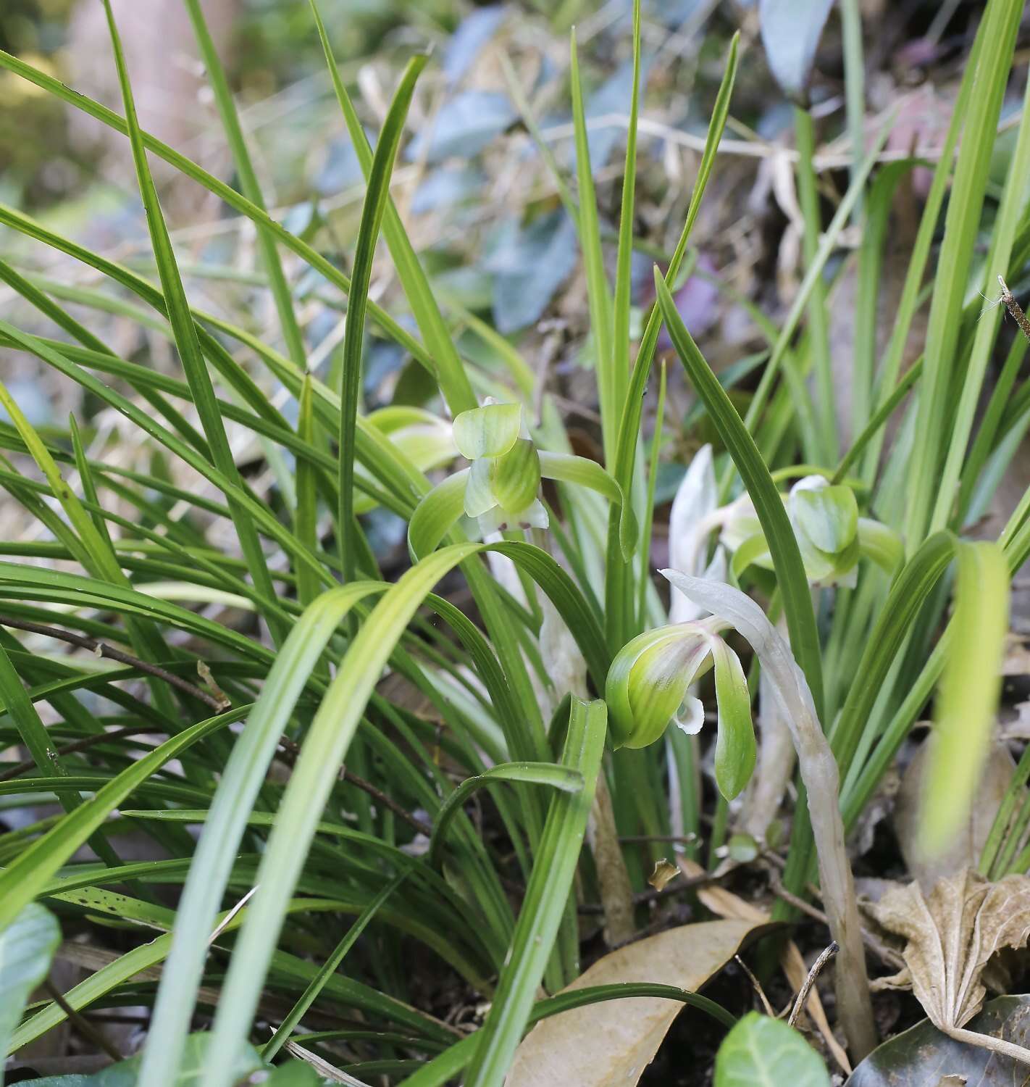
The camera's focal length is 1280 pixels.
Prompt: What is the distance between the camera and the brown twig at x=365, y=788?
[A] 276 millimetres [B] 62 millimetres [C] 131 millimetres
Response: [A]

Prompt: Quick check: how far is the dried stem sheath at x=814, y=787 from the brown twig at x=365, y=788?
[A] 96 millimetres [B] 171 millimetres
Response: [A]

